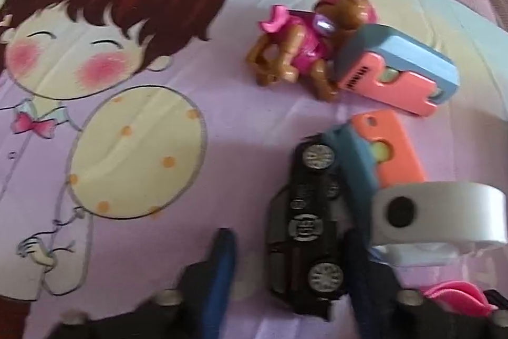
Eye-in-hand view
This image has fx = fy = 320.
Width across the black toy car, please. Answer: 2.5 cm.
